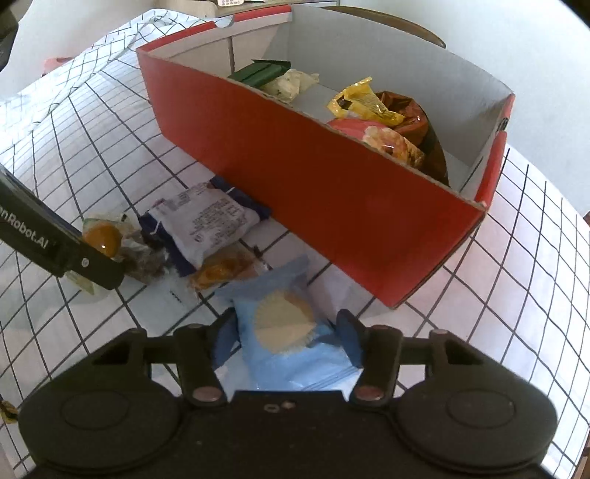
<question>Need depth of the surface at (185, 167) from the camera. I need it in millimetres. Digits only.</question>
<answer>232</answer>
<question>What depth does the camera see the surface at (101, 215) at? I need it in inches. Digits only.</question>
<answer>8.0</answer>
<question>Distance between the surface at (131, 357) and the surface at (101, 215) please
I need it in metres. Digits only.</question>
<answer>0.192</answer>
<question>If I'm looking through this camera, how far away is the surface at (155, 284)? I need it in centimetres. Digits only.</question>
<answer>17.6</answer>
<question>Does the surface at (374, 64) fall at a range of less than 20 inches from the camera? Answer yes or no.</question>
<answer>Yes</answer>
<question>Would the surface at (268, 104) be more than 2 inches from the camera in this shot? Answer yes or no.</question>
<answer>Yes</answer>
